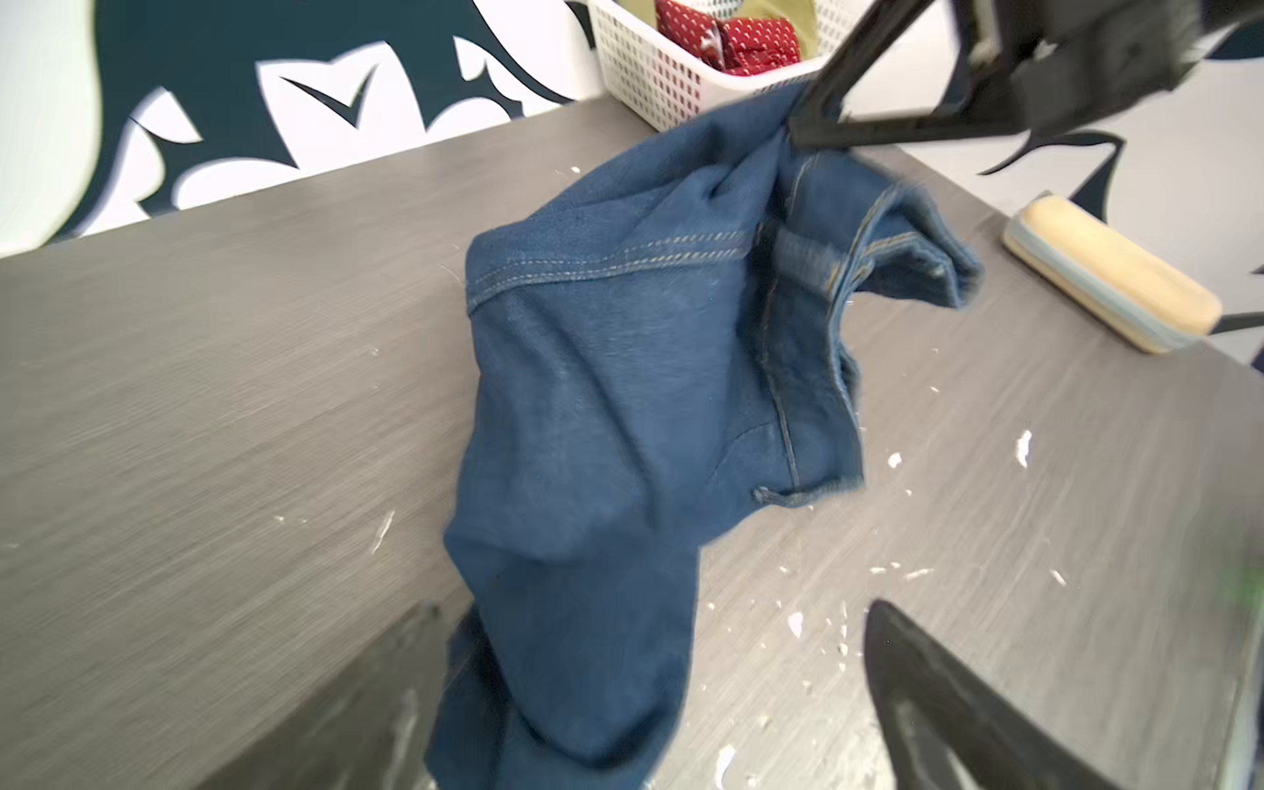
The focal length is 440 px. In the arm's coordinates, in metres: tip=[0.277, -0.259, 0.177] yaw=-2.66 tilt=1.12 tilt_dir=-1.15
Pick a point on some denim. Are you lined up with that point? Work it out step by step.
Denim: pixel (664, 409)
Going straight down, the gripper lands at: (605, 694)
Gap right in the picture: about 0.016 m
Gap up in the picture: about 0.090 m
Picture right, in the arm's axes = (cos(yaw), sin(yaw)) = (cos(-2.66), sin(-2.66)) = (-0.886, -0.463)
Picture up, in the arm's axes = (-sin(yaw), cos(yaw)) = (0.463, -0.886)
Move = gap right * picture right + gap up * picture up = 0.016 * (-0.886, -0.463) + 0.090 * (0.463, -0.886) = (0.027, -0.087) m
New position = tip + move = (0.277, -0.259) + (0.027, -0.087) = (0.304, -0.346) m
Length of the move = sqrt(0.027^2 + (-0.087)^2) = 0.091 m
Lined up (within 0.02 m)? 0.091 >= 0.02, so no
